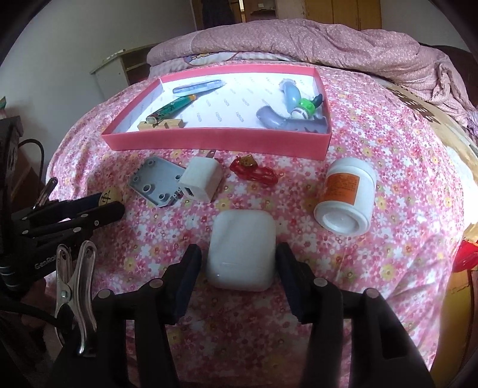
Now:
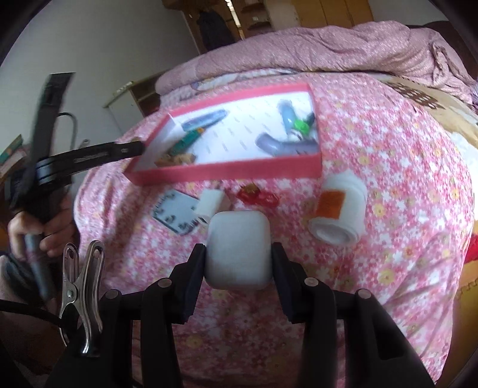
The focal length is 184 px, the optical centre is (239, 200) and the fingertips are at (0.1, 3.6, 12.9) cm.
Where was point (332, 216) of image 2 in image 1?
[348, 201]
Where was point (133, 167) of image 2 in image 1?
[112, 130]
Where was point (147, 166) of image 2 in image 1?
[128, 130]
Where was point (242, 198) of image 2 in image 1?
[236, 170]
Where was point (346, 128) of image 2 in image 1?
[350, 118]
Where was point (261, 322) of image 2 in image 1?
[255, 315]
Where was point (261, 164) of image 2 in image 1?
[261, 137]
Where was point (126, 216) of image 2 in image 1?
[99, 184]
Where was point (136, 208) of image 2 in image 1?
[111, 175]
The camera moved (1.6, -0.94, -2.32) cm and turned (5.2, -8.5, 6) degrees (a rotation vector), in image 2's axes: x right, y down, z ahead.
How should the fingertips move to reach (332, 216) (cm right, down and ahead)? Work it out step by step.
In image 1: (348, 201)
Lens distortion: large, but it has little effect on this depth
Corrected for the turn = (348, 201) rotated by (-5.2, 8.5, -6) degrees = (389, 205)
Disparity in x = 389 - 332 = 57 px
Pixels from centre = 389 - 239 = 150 px
Depth = (focal length × move right - pixels from centre × move ahead) / disparity = (184 × 1.6 - 150 × (-2.32)) / 57 = (294.4 - (-348)) / 57 = 642.4 / 57 = 11.3 cm
Right of the camera ≈ 6.4 cm
Down from the camera ≈ 1.0 cm
From the fingertips = (right, down, depth) - fingertips = (6.4, 1.0, 11.3) - (0.1, 3.6, 12.9) = (6.3, -2.6, -1.6) cm
If I closed now, would that point be between the fingertips? no
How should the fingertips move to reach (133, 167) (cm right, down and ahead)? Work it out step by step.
In image 1: (112, 130)
Lens distortion: too large to triangulate
Estimated depth ≈ 26.9 cm
Right of the camera ≈ -17.7 cm
Down from the camera ≈ -5.6 cm
From the fingertips = (right, down, depth) - fingertips = (-17.7, -5.6, 26.9) - (0.1, 3.6, 12.9) = (-17.8, -9.2, 14.0) cm
If I closed now, would that point be between the fingertips? no
